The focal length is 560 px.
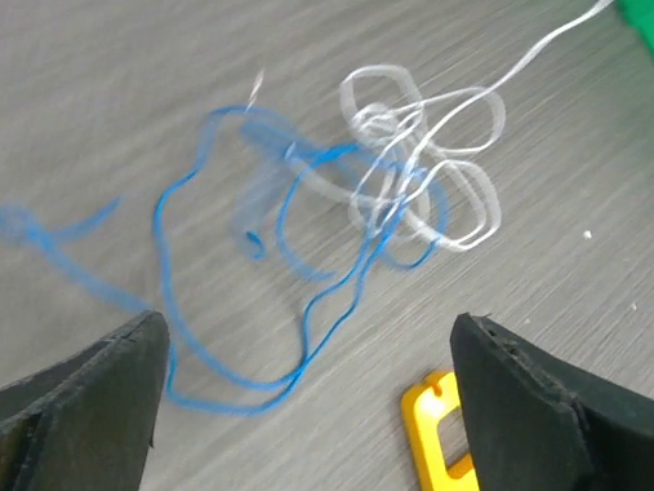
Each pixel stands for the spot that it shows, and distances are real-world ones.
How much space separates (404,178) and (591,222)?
0.482ft

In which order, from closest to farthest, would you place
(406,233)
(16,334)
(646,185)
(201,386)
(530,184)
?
(16,334), (201,386), (406,233), (530,184), (646,185)

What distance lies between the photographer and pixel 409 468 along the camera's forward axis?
0.306 metres

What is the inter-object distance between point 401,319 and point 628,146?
0.230 m

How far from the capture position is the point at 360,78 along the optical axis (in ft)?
1.091

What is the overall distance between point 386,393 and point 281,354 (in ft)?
0.211

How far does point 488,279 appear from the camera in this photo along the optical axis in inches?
13.54

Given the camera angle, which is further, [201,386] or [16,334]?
[201,386]

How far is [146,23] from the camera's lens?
29.1 cm

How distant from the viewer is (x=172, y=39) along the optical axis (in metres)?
0.295

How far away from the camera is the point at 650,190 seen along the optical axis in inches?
16.11

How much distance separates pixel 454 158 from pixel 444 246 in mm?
59

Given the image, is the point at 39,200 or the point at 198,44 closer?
the point at 39,200

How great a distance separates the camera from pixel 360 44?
13.25 inches

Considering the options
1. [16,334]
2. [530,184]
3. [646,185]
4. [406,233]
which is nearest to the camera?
[16,334]

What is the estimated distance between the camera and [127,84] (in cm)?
28.2

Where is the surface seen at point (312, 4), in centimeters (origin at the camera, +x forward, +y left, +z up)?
(32.8, 0.8, 14.1)

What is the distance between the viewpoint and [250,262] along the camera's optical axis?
0.956 ft

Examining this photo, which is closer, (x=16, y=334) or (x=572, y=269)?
(x=16, y=334)

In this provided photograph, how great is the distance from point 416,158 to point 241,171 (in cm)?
10.8

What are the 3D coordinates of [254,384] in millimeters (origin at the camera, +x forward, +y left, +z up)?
(283, 37, -71)

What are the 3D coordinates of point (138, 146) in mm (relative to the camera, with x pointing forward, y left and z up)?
(280, 94, 49)

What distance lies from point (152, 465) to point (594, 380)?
0.223 metres
